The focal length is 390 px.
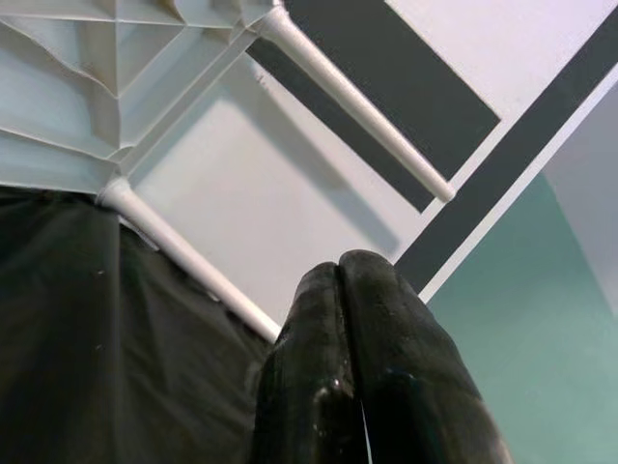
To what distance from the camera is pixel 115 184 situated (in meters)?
0.35

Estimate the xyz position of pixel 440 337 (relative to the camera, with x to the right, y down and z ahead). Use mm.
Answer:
(22, 18, 64)

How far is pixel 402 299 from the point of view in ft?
0.23

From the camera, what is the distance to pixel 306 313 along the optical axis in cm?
6.8

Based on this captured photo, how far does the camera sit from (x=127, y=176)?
336 millimetres

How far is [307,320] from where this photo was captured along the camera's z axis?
67 millimetres

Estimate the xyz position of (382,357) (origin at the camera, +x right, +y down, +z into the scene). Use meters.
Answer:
(0.011, 0.020, 0.058)

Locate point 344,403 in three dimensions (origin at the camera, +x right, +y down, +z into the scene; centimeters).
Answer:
(0.5, 2.6, 5.8)

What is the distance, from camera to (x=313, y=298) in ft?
0.24

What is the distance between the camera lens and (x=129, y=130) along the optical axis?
0.934 feet

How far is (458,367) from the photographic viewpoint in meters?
0.06

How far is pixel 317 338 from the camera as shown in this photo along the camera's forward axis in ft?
0.21
